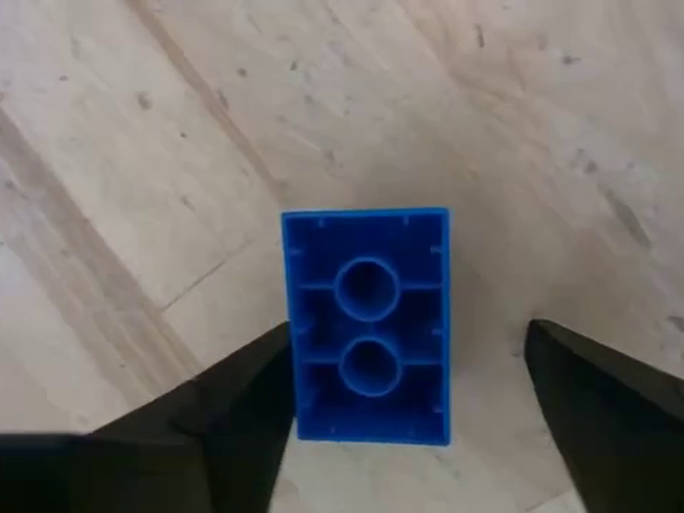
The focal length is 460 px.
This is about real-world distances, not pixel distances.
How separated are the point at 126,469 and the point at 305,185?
0.077 m

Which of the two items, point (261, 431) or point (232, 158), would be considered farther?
point (232, 158)

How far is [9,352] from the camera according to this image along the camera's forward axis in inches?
5.36

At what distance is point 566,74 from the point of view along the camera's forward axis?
0.095 m

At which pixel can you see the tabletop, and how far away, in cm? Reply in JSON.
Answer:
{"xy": [126, 158], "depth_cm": 11.8}

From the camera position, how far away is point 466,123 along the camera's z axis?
3.95 inches

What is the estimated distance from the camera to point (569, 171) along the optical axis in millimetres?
98

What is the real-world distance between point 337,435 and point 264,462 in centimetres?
1.6

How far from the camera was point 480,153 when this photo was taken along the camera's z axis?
0.101m

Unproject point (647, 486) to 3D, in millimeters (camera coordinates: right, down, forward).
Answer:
(44, 33, 64)

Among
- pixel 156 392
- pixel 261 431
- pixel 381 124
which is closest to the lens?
pixel 261 431

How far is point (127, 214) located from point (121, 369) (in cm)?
4.3

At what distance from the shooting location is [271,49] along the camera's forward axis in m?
0.106

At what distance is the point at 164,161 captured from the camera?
116 millimetres

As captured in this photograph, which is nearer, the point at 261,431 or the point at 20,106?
the point at 261,431

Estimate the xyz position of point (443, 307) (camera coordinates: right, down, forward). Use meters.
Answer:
(0.020, 0.010, 0.087)

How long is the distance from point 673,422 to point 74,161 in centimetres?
13.7

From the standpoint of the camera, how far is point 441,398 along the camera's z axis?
9.0 cm
